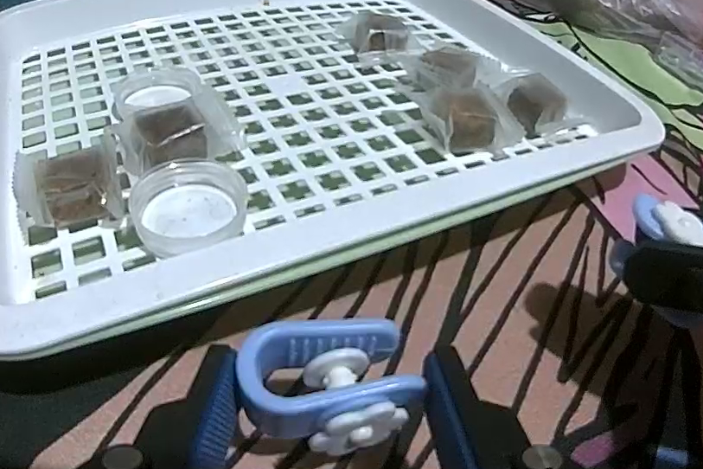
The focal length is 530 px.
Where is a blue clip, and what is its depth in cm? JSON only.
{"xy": [346, 414], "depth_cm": 10.9}
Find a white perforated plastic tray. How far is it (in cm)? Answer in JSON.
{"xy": [341, 164], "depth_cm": 21.7}
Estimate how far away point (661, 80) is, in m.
0.362
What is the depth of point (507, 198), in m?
0.179
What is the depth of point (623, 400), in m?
0.157
